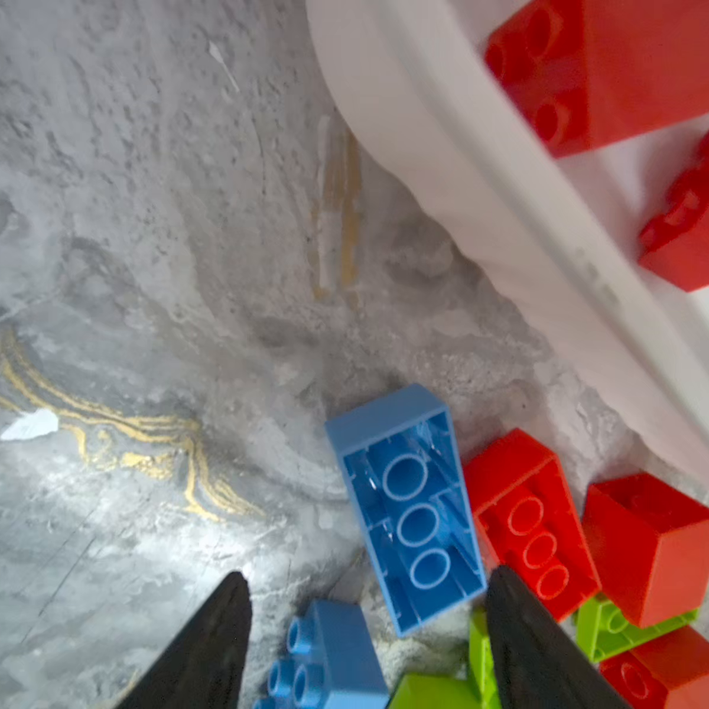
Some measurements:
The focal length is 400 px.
Sweeping a sheet leftward across the whole view, which ends up covered first: the upturned blue lego @ (403, 509) or the upturned red lego @ (530, 521)?
the upturned red lego
If the upturned red lego @ (530, 521) and the upturned blue lego @ (403, 509) were packed in a box in reverse order from how the photo shows them, which side would the upturned red lego @ (530, 521) be on, left or right?
left
